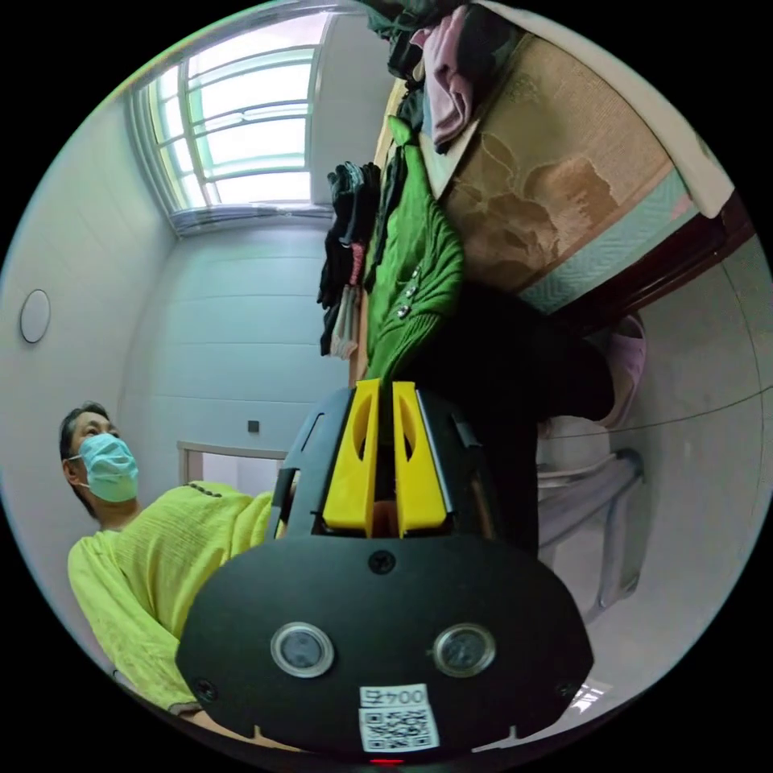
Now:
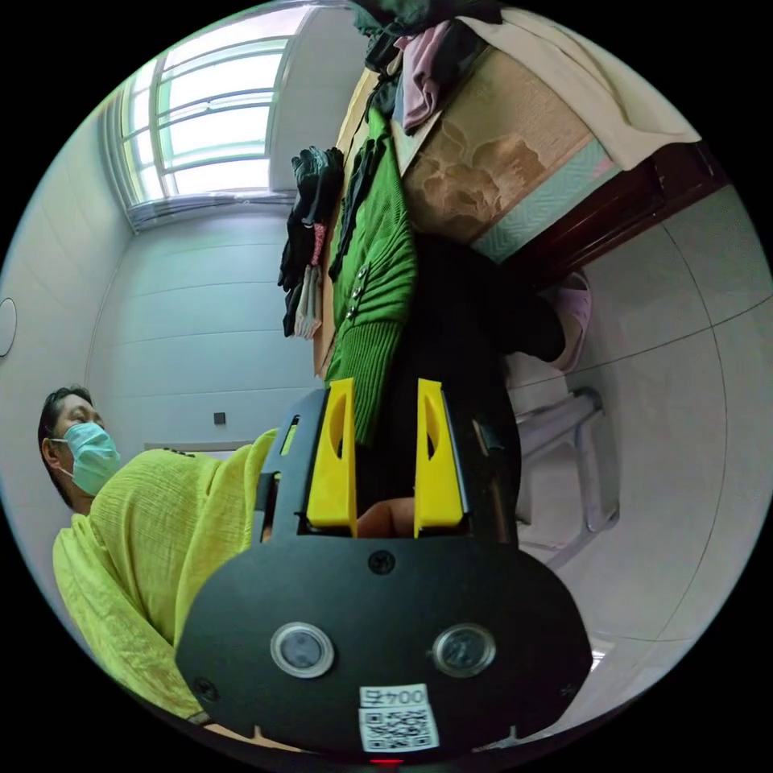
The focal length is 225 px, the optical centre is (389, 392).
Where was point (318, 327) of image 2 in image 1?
[354, 349]
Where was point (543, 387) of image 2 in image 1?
[584, 442]
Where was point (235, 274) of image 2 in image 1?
[277, 286]
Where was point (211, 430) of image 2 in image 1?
[244, 436]
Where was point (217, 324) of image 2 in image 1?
[257, 335]
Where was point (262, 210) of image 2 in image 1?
[304, 223]
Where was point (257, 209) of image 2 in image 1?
[299, 222]
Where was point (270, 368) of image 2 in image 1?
[307, 382]
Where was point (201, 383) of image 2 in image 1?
[238, 391]
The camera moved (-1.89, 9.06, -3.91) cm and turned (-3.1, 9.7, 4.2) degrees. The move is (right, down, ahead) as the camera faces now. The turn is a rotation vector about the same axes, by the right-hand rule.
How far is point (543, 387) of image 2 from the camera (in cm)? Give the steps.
Same point in image 1: (584, 442)
Lens distortion: too large to triangulate
Depth by eye: about 61.9 cm
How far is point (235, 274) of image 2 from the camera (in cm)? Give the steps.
Same point in image 1: (277, 286)
Lens distortion: too large to triangulate
Depth by eye: about 190.9 cm
